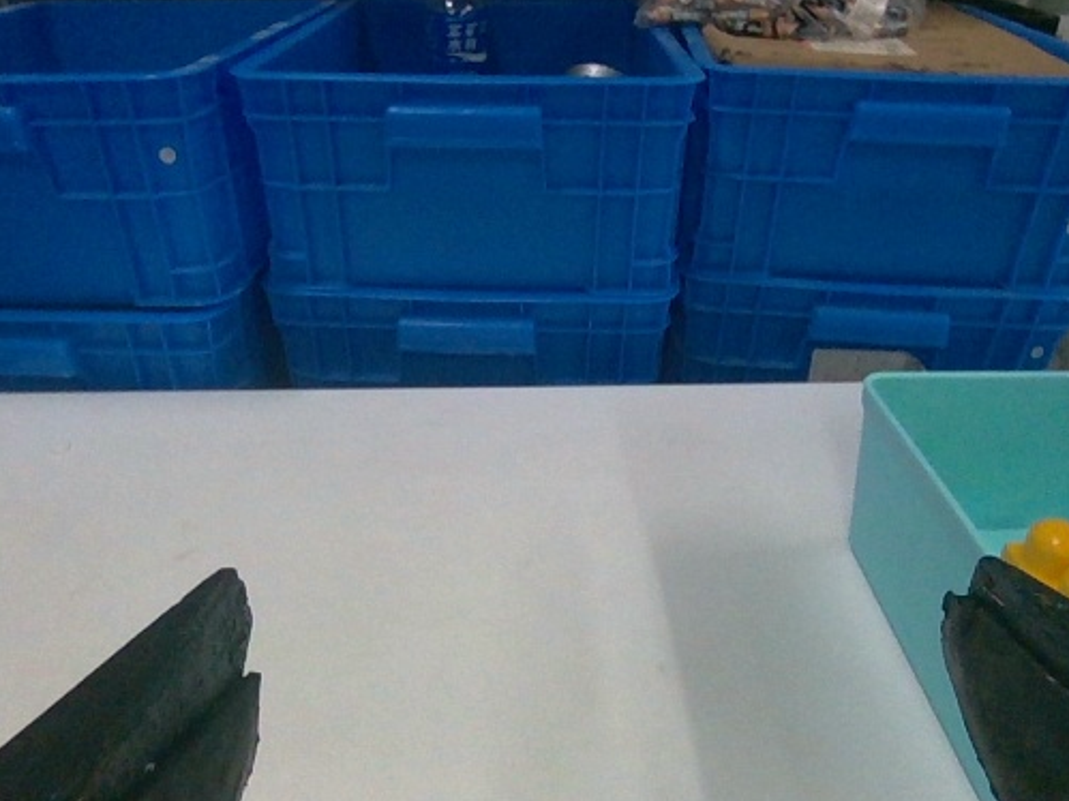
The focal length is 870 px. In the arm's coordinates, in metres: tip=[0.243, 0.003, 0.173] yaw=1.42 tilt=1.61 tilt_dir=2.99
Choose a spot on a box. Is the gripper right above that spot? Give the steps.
Box: pixel (898, 515)
Spot straight below the gripper: below the image
Error right in the image ≈ 0.165 m
Error up in the image ≈ 0.253 m
Image right, in the arm's axes = (cos(yaw), sin(yaw)) = (cos(1.42), sin(1.42)) = (0.150, 0.989)
Image up, in the arm's axes = (-sin(yaw), cos(yaw)) = (-0.989, 0.150)
Move = error right · image right + error up · image up = 0.165 · (0.150, 0.989) + 0.253 · (-0.989, 0.150) = (-0.225, 0.201) m
Goal = tip + move = (0.243, 0.003) + (-0.225, 0.201) = (0.018, 0.204) m
Distance to move = √((-0.225)² + 0.201²) = 0.302 m
Lined up (within 0.02 m)? 0.302 ≥ 0.02, so no
